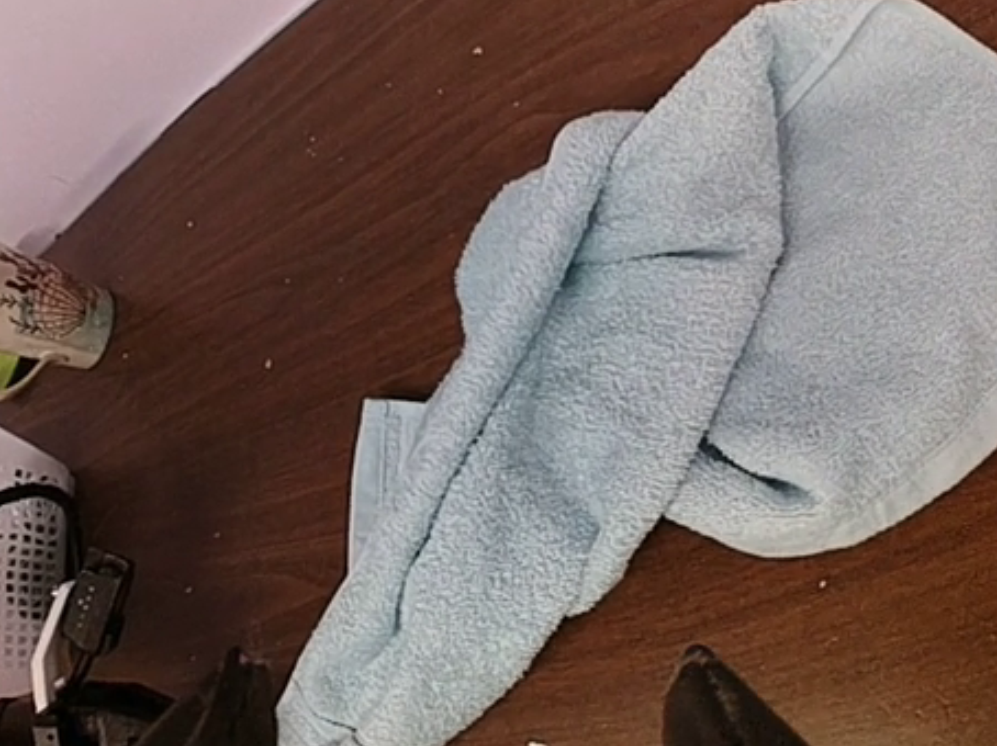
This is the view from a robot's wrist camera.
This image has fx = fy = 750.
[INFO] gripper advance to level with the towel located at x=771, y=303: 17 cm
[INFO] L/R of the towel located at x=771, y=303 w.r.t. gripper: right
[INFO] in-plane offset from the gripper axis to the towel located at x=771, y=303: right by 12 cm, down by 2 cm
